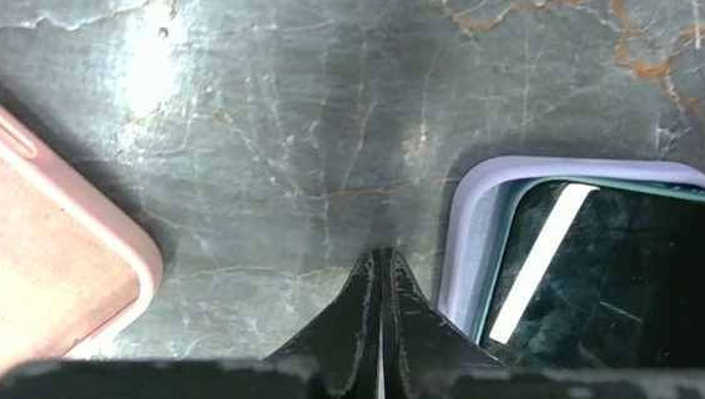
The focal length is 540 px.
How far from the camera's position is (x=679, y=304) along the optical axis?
0.148 metres

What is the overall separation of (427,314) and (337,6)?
7.2 cm

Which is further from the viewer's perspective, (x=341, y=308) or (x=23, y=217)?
(x=23, y=217)

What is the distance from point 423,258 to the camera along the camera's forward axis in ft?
0.501

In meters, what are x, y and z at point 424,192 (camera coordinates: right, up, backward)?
(0.020, 0.002, -0.144)

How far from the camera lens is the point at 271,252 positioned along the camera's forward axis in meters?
0.148

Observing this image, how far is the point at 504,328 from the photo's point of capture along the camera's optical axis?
0.154 m

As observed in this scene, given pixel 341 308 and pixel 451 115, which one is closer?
pixel 341 308

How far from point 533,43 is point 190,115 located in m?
0.085

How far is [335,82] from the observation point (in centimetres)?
13.0

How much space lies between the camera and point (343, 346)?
0.275 feet

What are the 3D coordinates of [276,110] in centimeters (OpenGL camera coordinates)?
(-1.8, 2.2, -13.2)

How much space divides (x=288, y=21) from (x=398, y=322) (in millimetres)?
73

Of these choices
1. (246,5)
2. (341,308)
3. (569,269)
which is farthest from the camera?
(569,269)

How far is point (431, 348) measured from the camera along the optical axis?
8.2cm

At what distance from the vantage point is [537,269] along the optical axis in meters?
0.146

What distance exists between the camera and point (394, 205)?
0.145 m

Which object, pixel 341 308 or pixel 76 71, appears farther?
pixel 76 71

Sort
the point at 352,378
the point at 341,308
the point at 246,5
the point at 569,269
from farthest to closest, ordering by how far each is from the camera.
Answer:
the point at 569,269
the point at 246,5
the point at 341,308
the point at 352,378

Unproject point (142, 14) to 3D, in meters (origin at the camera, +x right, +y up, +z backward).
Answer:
(-0.046, 0.041, -0.121)

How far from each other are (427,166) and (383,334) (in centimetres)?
6.1

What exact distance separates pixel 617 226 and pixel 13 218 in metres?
0.153

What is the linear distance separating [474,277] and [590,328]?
0.040 m
